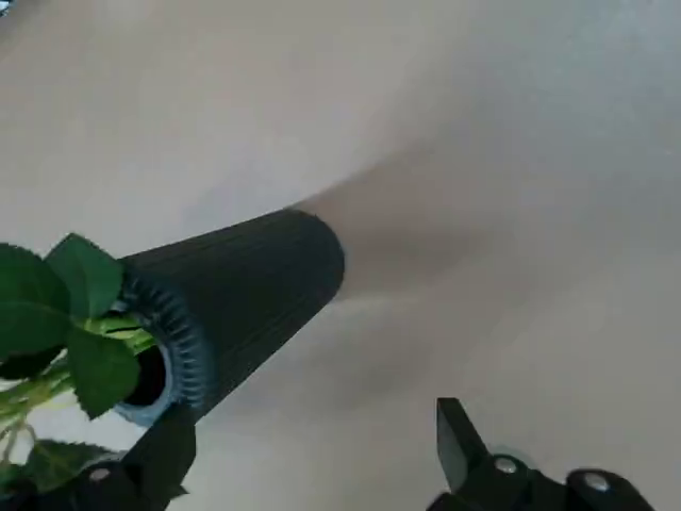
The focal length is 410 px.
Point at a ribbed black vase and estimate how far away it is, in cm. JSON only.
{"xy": [220, 297], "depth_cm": 19.6}
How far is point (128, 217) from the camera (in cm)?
41.5
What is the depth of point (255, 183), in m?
0.357
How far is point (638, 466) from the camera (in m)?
0.301
